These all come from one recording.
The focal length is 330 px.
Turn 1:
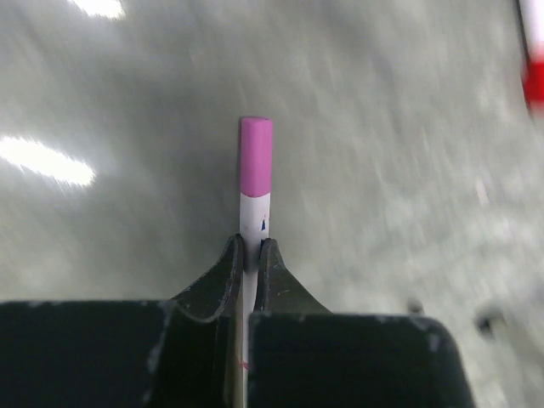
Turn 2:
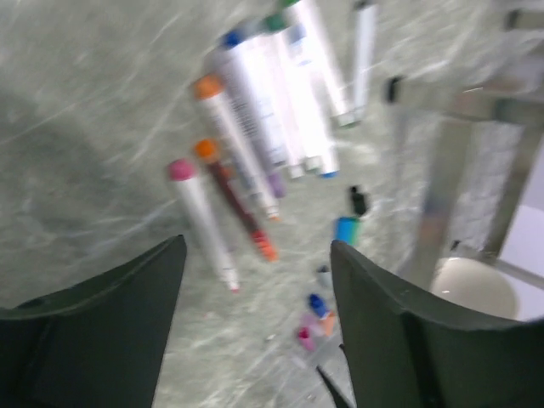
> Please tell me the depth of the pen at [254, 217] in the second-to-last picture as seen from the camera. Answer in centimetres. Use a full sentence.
The distance between the lens and the pen at [254, 217] in the second-to-last picture is 13.9 centimeters.
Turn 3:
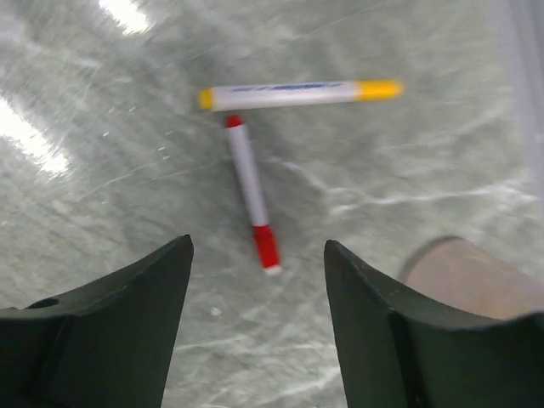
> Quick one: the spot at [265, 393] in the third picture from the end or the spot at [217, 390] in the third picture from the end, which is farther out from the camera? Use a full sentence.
Ranking the spot at [217, 390] in the third picture from the end and the spot at [265, 393] in the third picture from the end by depth, the farther comes out as the spot at [217, 390] in the third picture from the end.
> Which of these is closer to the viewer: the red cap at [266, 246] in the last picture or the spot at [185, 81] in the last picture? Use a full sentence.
Depth-wise, of the red cap at [266, 246] in the last picture and the spot at [185, 81] in the last picture, the nearer is the spot at [185, 81] in the last picture.
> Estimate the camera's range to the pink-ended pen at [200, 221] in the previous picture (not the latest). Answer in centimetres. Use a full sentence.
The distance from the camera to the pink-ended pen at [200, 221] in the previous picture (not the latest) is 20.0 centimeters.
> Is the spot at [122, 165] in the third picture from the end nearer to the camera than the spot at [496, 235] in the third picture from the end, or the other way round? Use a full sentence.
Comparing the spot at [496, 235] in the third picture from the end with the spot at [122, 165] in the third picture from the end, the nearer to the camera is the spot at [122, 165] in the third picture from the end.
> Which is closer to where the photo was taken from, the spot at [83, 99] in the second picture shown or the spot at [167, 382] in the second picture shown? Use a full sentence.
Out of the spot at [83, 99] in the second picture shown and the spot at [167, 382] in the second picture shown, closest to the camera is the spot at [83, 99] in the second picture shown.
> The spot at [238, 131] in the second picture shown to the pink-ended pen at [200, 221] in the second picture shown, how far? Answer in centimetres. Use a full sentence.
A straight line from the spot at [238, 131] in the second picture shown to the pink-ended pen at [200, 221] in the second picture shown would be 5.8 centimeters long.
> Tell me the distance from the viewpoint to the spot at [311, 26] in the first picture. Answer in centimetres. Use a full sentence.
As far as I can tell, the spot at [311, 26] in the first picture is 13.1 centimeters from the camera.
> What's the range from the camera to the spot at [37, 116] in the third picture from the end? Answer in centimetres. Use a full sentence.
The distance between the lens and the spot at [37, 116] in the third picture from the end is 11.3 centimeters.
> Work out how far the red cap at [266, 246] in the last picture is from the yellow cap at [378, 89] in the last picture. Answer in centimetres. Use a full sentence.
Measured point to point, the red cap at [266, 246] in the last picture and the yellow cap at [378, 89] in the last picture are 12.4 centimeters apart.
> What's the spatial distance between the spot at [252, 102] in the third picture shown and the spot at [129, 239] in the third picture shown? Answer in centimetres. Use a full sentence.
In the real scene, the spot at [252, 102] in the third picture shown and the spot at [129, 239] in the third picture shown are separated by 11.3 centimeters, point to point.
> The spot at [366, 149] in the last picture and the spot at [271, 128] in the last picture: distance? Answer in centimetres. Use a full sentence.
The distance of the spot at [366, 149] in the last picture from the spot at [271, 128] in the last picture is about 7.1 centimeters.
